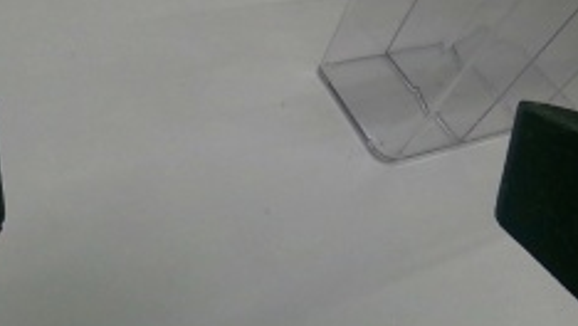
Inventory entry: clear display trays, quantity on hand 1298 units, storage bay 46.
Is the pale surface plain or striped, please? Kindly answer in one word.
Plain
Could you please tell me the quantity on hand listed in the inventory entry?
1298 units
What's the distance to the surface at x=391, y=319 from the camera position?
About 0.191 m
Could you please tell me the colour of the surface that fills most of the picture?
Light grey or off-white
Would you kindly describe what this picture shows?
A clear plastic container with a rounded corner sits on a plain pale surface, with dark gripper parts visible at the left and right edges.
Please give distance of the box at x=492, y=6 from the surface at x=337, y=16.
About 0.121 m
